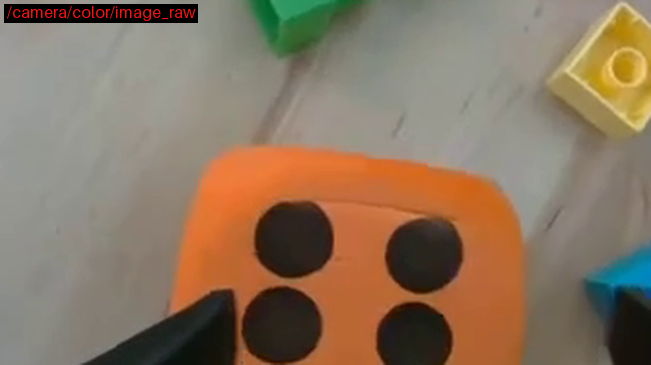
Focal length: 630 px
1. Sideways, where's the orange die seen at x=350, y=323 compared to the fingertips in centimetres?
left 1.5 centimeters
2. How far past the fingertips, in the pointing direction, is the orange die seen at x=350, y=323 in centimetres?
~2.4 centimeters
